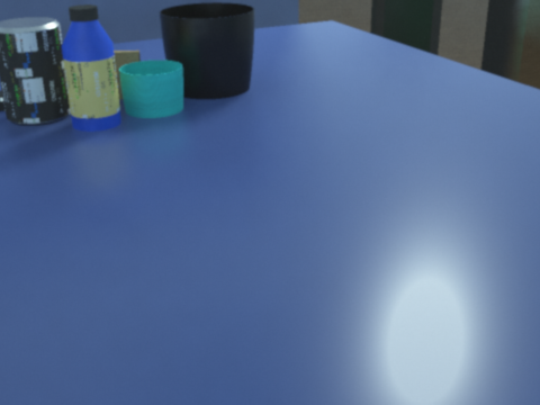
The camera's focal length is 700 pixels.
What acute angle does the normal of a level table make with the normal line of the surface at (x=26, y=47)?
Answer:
around 90°
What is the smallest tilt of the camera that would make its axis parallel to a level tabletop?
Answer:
around 25°
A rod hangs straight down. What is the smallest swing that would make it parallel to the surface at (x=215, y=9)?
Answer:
around 1°
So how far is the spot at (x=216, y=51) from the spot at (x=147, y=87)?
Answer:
around 4.1 inches
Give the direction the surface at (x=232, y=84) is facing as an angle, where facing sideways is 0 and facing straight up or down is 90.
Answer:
around 8°
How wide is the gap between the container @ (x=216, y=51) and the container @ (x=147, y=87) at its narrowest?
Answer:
around 0.5 inches
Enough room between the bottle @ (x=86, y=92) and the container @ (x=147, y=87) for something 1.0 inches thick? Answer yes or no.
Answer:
no
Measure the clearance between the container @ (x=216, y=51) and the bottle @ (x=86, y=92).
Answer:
around 3.8 inches
